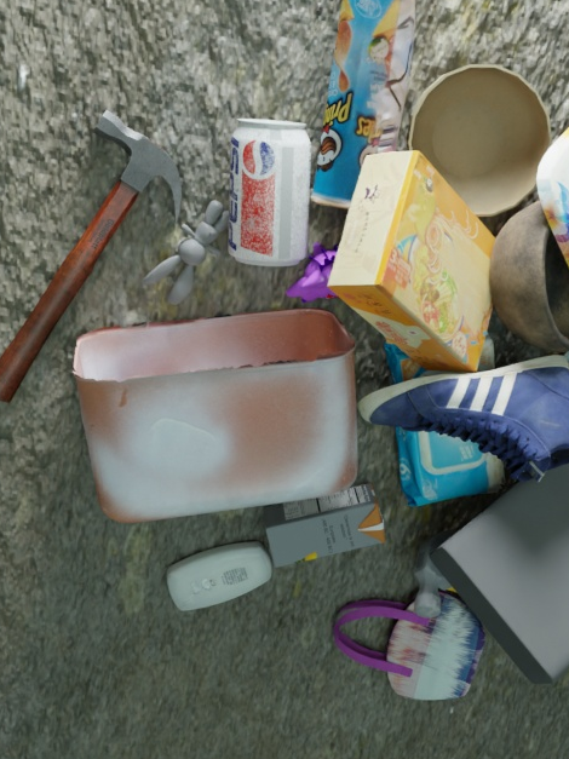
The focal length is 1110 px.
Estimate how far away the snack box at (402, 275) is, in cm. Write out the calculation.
Endpoints: (417, 151), (417, 364)
Real span ≈ 21.1 cm
Span in pixels = 364 − 151 = 213 px
Distance from the camera = focal length × real span / span in pixels = 1110 × 21.1 / 213 = 110.0 cm
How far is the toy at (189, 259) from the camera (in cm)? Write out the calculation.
Endpoints: (220, 201), (146, 286)
Real span ≈ 11.4 cm
Span in pixels = √((220 − 146)² + (286 − 201)²) = 113 px
Distance from the camera = focal length × real span / span in pixels = 1110 × 11.4 / 113 = 112.0 cm
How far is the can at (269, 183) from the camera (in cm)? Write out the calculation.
Endpoints: (271, 119), (268, 267)
Real span ≈ 14.7 cm
Span in pixels = √((271 − 268)² + (267 − 119)²) = 148 px
Distance from the camera = focal length × real span / span in pixels = 1110 × 14.7 / 148 = 110.2 cm
